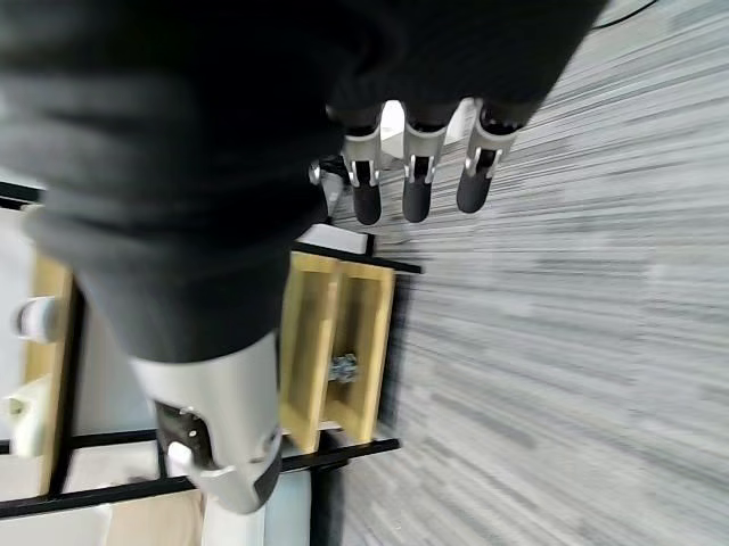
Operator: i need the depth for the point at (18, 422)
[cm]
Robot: About 65.8 cm.
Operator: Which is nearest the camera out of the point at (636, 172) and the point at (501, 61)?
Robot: The point at (501, 61) is closer to the camera.
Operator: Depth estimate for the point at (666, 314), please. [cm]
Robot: I'd estimate 54.4 cm.
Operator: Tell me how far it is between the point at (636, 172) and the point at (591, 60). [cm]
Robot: Somewhere around 25.2 cm.
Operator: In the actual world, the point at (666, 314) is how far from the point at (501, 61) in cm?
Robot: 67.1 cm or so.
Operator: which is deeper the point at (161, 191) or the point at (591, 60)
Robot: The point at (591, 60) is the more distant one.
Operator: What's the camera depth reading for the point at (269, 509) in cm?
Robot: 104.5 cm or so.
